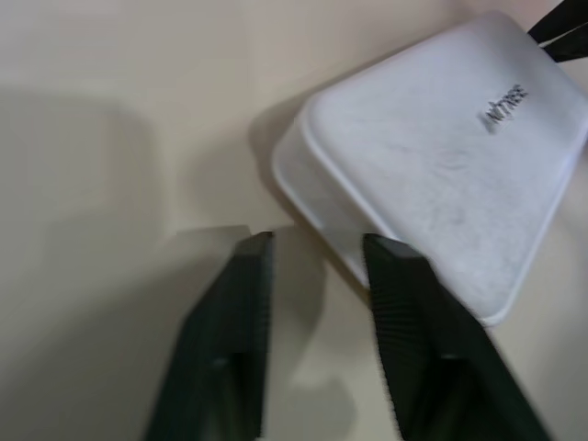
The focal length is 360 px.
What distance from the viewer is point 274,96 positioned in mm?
131

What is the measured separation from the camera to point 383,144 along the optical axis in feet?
0.36

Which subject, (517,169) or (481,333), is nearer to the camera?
(481,333)

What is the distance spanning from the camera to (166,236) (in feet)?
0.33

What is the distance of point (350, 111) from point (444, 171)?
1.43 inches

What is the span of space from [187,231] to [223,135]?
0.117 feet

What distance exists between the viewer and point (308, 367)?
10.2 centimetres

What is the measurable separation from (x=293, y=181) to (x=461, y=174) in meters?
0.06

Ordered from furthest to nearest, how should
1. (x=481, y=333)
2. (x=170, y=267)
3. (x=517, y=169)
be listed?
(x=517, y=169) > (x=170, y=267) > (x=481, y=333)

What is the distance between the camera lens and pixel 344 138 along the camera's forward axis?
4.20 inches

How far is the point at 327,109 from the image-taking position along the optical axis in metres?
0.11

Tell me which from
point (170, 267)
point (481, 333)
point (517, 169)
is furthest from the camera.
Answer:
point (517, 169)

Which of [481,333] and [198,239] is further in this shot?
[198,239]

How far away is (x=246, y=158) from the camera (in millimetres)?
119

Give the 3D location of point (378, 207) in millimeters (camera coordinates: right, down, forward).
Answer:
(24, -4, 103)

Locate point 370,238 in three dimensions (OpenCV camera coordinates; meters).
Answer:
(0.020, 0.004, 0.096)

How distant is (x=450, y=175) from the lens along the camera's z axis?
11.8cm

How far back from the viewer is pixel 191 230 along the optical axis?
4.13 inches

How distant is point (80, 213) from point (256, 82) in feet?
0.24

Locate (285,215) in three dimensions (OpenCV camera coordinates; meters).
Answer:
(-0.003, -0.002, 0.116)

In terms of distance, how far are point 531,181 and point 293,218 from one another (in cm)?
9.3

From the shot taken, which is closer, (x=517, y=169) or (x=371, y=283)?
(x=371, y=283)
